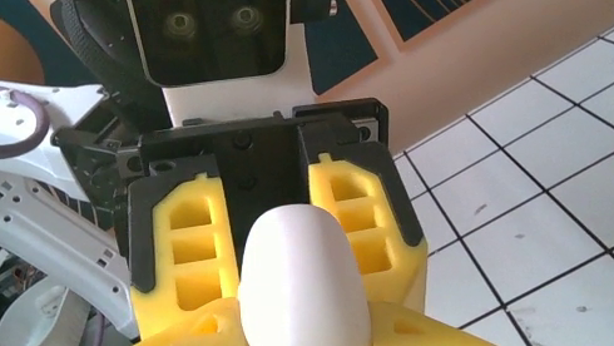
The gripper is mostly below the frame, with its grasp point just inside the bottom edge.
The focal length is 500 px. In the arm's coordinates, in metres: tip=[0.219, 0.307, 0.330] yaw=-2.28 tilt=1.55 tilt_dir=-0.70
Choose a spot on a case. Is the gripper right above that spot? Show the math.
Case: at (303, 309)
Spot straight below the gripper: (311, 333)
Gap right in the picture ≈ 0.008 m
Gap up in the picture ≈ -0.013 m, after correcting for the viewing angle (in raw pixels, the point is above the landing spot)
Picture right, in the arm's axes = (cos(yaw), sin(yaw)) = (cos(-2.28), sin(-2.28)) = (-0.651, -0.759)
Picture up, in the arm's axes = (-sin(yaw), cos(yaw)) = (0.759, -0.651)
Move = gap right * picture right + gap up * picture up = 0.008 * (-0.651, -0.759) + (-0.013) * (0.759, -0.651) = (-0.015, 0.002) m
Target = tip + move = (0.219, 0.307) + (-0.015, 0.002) = (0.204, 0.309) m
Length of the move = sqrt((-0.015)^2 + 0.002^2) = 0.015 m
Lined up (within 0.02 m)? 0.015 < 0.02, so yes
